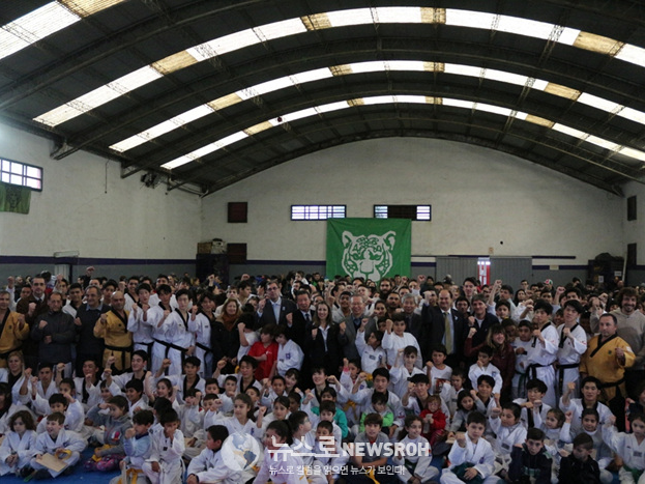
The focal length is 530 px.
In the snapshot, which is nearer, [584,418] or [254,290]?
[584,418]

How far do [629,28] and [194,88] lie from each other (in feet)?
35.5

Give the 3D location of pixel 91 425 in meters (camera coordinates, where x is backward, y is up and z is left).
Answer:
(-6.70, -2.29, 2.89)

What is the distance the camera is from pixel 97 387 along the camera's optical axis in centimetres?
688

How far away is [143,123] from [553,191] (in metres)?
16.1

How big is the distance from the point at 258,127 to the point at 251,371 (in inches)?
583

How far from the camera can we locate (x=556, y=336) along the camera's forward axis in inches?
259

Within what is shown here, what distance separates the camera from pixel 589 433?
228 inches

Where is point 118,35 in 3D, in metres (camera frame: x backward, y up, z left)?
(-11.67, 4.50, 4.45)

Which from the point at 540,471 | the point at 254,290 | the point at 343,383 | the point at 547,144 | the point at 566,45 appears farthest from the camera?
the point at 547,144

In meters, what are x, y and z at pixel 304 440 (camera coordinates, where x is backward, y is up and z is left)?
(-5.60, -2.09, 0.18)

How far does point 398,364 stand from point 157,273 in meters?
15.5

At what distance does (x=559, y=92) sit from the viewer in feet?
50.8

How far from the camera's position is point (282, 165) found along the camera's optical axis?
23.6m

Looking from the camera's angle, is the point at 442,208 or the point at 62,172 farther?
the point at 442,208

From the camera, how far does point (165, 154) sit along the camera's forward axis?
19030 millimetres

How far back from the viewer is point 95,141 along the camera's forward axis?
15.8 metres

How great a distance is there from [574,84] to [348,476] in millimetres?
12278

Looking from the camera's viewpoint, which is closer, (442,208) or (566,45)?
(566,45)

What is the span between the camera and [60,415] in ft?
19.9

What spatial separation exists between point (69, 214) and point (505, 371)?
44.3 ft

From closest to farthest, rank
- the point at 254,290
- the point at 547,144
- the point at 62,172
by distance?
the point at 254,290 < the point at 62,172 < the point at 547,144

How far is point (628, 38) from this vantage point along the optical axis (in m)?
11.3
